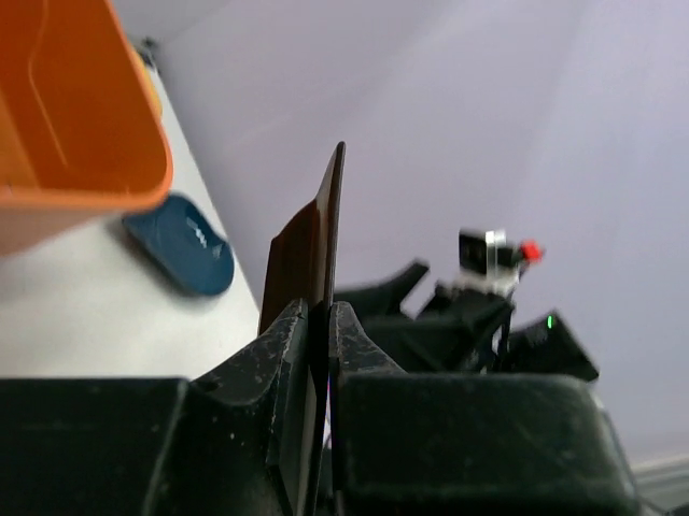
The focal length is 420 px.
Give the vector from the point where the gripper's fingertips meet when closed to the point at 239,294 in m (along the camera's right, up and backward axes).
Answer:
(-0.160, -0.038, -0.572)

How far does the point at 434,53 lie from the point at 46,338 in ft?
2.220

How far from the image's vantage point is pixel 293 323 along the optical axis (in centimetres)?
11.6

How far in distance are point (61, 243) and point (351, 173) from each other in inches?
18.43

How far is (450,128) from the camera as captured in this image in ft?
2.316

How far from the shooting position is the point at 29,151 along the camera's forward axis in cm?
40.5

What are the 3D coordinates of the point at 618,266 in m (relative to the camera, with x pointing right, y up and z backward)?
(0.450, -0.006, -0.667)

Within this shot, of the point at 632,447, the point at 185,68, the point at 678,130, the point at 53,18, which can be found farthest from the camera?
the point at 185,68

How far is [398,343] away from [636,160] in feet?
1.884

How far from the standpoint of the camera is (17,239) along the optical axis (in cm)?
30.0

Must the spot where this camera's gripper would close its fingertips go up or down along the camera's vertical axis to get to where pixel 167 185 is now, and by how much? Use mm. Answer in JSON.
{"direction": "up", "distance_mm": 82}

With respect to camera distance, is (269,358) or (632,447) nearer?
(269,358)

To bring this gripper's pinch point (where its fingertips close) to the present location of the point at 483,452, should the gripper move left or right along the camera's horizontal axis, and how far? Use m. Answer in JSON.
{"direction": "right", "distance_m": 0.016}

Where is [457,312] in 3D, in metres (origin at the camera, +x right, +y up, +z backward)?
(0.094, -0.039, -0.329)

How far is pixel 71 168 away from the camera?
15.79 inches

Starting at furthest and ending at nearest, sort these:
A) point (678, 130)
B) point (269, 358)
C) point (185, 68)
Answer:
point (185, 68) > point (678, 130) > point (269, 358)

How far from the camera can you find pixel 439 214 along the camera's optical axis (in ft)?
2.386

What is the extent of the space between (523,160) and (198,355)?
22.88 inches

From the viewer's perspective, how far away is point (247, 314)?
71.9 cm

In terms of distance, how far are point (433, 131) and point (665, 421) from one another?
60.8 cm

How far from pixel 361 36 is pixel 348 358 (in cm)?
75.7

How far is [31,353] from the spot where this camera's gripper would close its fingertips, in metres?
0.346

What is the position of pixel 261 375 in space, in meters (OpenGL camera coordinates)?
(-0.014, -0.022, -0.081)

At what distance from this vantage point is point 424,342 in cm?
31.5

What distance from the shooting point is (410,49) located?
0.708 meters

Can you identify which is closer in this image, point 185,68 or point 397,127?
point 397,127

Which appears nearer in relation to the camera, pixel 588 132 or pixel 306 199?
pixel 588 132
